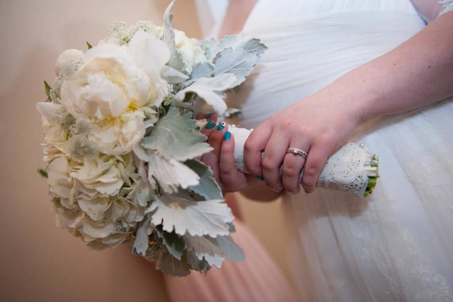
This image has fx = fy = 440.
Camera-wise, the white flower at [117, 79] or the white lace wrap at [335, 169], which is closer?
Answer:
The white flower
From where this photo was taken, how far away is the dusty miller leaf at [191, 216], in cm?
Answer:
40.9 centimeters
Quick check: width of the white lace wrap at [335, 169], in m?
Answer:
0.049 meters
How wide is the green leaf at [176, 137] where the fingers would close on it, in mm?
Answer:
57 millimeters
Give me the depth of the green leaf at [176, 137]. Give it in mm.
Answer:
403 millimeters
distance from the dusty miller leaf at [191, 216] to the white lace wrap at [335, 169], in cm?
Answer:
15.7 centimeters
